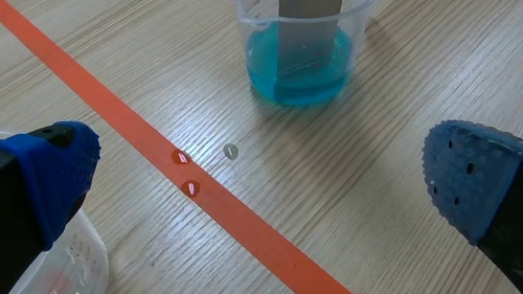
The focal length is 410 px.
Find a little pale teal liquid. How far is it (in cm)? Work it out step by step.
Pixel: (317, 78)
Opposite edges: (247, 61), (348, 68)
Size in the image = √((348 − 247)² + (68 − 61)²) = 101 px
True size ≈ 6.7 cm
Distance = focal length × true size ÷ size in the image = 410 × 6.7 ÷ 101 = 27.2 cm
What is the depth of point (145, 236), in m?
0.243
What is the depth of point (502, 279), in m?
0.209
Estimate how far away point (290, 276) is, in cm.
22.0
